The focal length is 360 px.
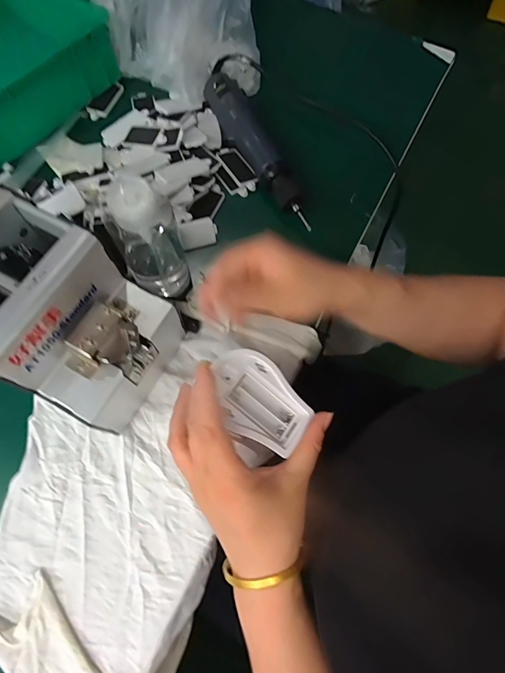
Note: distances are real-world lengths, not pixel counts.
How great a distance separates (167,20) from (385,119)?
41.9cm

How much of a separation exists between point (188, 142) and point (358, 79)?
393 millimetres

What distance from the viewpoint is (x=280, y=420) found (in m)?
0.289

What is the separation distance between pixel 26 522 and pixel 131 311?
0.220m

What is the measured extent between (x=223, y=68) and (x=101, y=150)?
212mm

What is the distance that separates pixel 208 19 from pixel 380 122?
0.362 meters

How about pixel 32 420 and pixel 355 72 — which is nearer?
pixel 32 420

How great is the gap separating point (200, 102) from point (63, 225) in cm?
32.4

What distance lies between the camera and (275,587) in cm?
24.3

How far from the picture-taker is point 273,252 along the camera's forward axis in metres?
0.303

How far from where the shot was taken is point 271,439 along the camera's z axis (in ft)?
0.899

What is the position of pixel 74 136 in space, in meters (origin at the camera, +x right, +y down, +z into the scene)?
(-0.240, -0.270, 0.490)

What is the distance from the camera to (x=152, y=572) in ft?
1.060

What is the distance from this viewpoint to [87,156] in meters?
0.467

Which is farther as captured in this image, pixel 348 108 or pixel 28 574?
pixel 348 108

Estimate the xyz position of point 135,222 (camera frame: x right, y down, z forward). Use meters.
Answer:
(-0.100, -0.098, 0.313)

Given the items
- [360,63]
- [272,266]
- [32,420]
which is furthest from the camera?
[360,63]

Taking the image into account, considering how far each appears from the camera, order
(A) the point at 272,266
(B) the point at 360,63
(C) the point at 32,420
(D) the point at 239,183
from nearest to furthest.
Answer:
(A) the point at 272,266 → (C) the point at 32,420 → (D) the point at 239,183 → (B) the point at 360,63

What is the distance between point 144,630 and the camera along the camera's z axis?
31.1 centimetres

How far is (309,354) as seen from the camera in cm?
40.3

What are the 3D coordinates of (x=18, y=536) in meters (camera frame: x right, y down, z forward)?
(-0.214, 0.183, 0.333)

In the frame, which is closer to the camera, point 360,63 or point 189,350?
point 189,350

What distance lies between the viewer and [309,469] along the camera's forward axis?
26.7 centimetres
